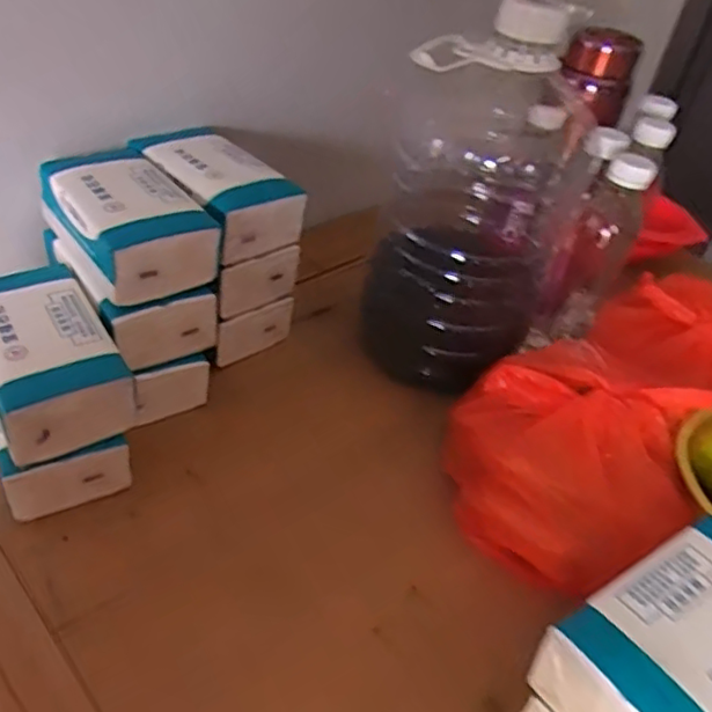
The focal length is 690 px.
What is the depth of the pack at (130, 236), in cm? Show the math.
Opposite edges: (76, 155), (188, 290)
Actual span ≈ 14.6 cm
Span in pixels = √((188 − 76)² + (290 − 155)²) = 175 px
Depth = focal length × actual span ÷ span in pixels = 690 × 14.6 ÷ 175 = 57.6 cm
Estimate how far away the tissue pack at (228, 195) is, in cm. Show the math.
Opposite edges: (128, 142), (297, 241)
Actual span ≈ 18.0 cm
Span in pixels = √((297 − 128)² + (241 − 142)²) = 196 px
Depth = focal length × actual span ÷ span in pixels = 690 × 18.0 ÷ 196 = 63.4 cm
